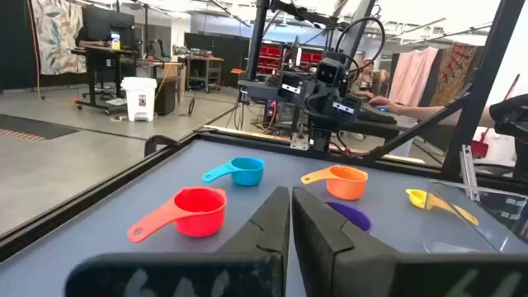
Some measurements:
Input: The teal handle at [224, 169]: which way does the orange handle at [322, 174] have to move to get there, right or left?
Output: left
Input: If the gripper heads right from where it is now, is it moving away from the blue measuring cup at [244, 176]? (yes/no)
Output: yes
